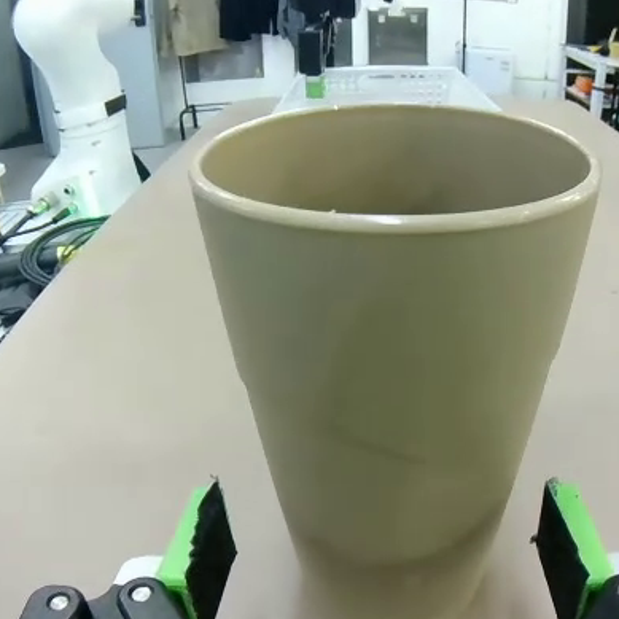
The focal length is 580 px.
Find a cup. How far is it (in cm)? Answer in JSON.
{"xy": [395, 341], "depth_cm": 9.8}
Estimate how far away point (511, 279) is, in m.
0.096
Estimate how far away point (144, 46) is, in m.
3.292
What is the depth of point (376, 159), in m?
0.160
